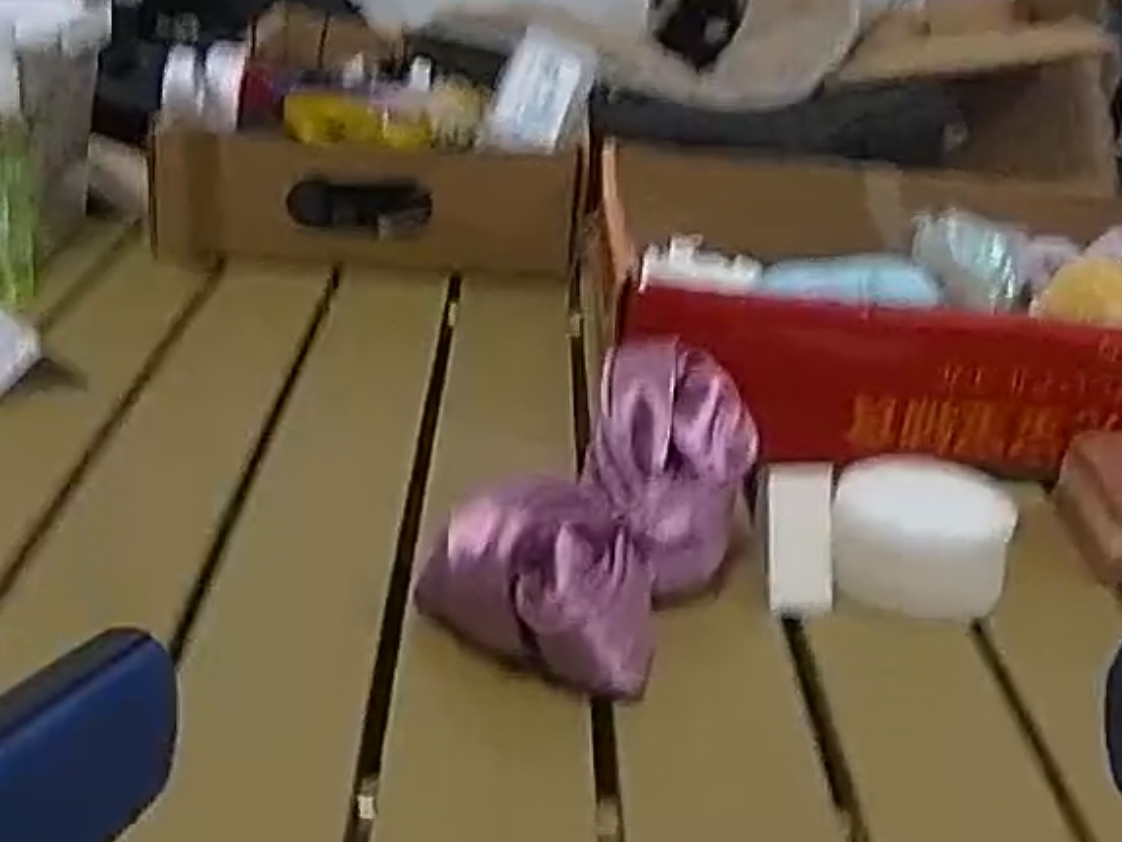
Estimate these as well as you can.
1. Direction in the image for moving the small white foam block at [919, 527] to the orange-edged cardboard box at [842, 384]? Answer up or down.
up
2. Robot gripper fingers open to 9 centimetres: is the small white foam block at [919, 527] too wide to fit between them? True or false?
False
3. Which way does the orange-edged cardboard box at [842, 384] need to move, left or right, to be horizontally centred in the photo?
left
